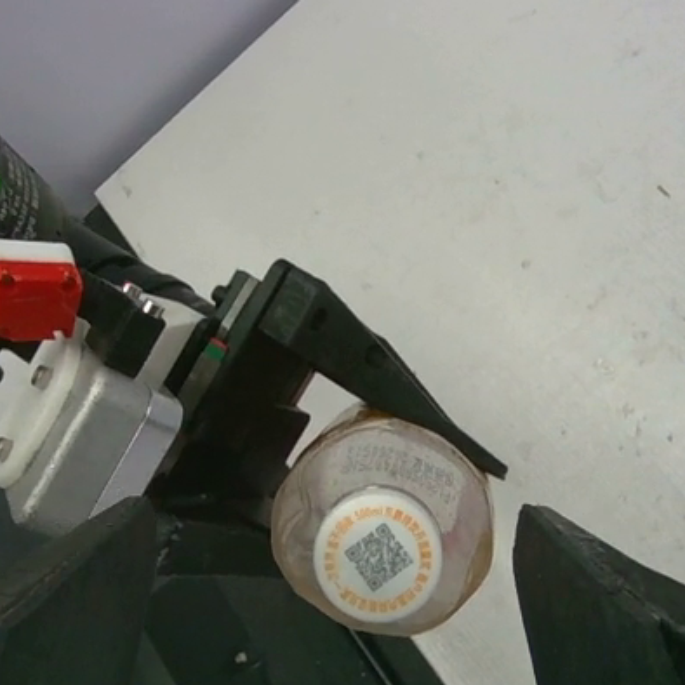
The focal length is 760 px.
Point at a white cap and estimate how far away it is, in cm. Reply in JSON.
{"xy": [376, 555], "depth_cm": 17.1}
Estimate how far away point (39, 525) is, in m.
0.173
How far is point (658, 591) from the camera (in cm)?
9.6
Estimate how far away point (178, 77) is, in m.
0.728
